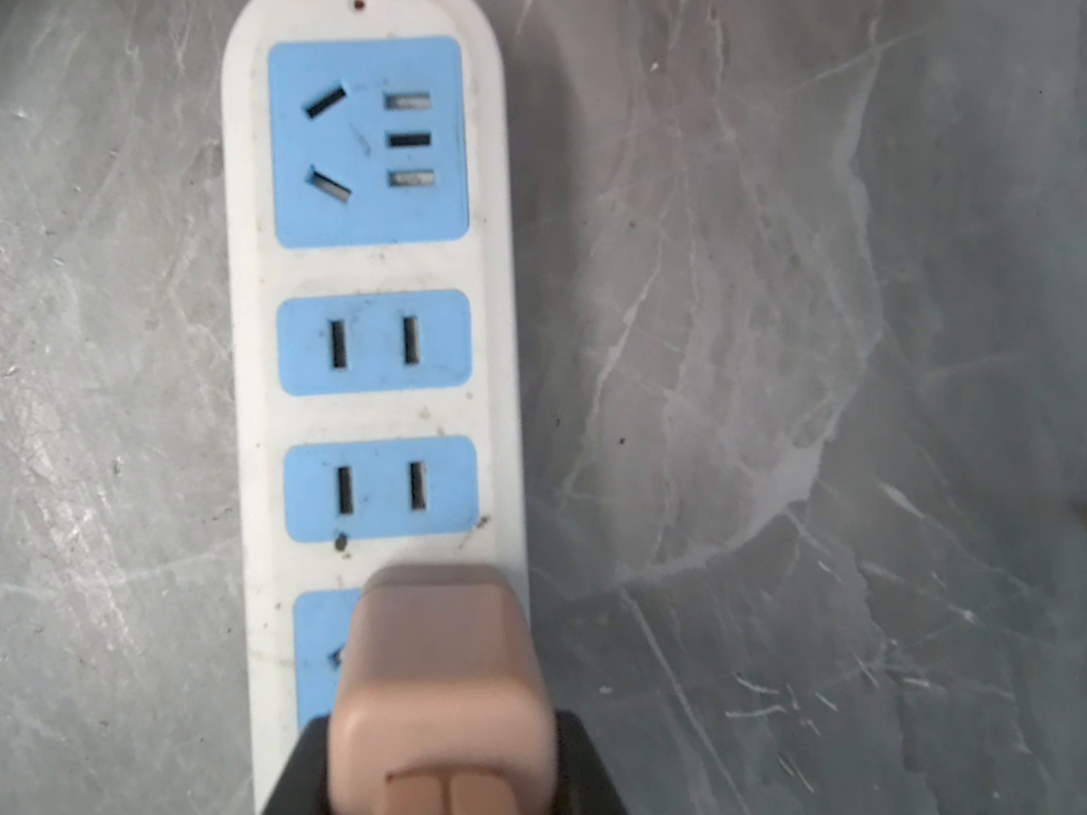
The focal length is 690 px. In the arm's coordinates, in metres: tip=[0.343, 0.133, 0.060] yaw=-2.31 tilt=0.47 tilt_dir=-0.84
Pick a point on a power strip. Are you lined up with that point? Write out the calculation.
Power strip: at (362, 65)
Going straight down, the gripper lands at: (452, 754)
Gap right in the image ≈ -0.015 m
Gap up in the image ≈ 0.099 m
Image right, in the arm's axes = (cos(yaw), sin(yaw)) = (cos(-2.31), sin(-2.31)) = (-0.674, -0.739)
Image up, in the arm's axes = (-sin(yaw), cos(yaw)) = (0.739, -0.674)
Move = gap right · image right + gap up · image up = -0.015 · (-0.674, -0.739) + 0.099 · (0.739, -0.674) = (0.083, -0.056) m
Goal = tip + move = (0.343, 0.133) + (0.083, -0.056) = (0.426, 0.077) m
Length of the move = √(0.083² + (-0.056)²) = 0.100 m
Lined up (within 0.02 m)? 0.100 ≥ 0.02, so no
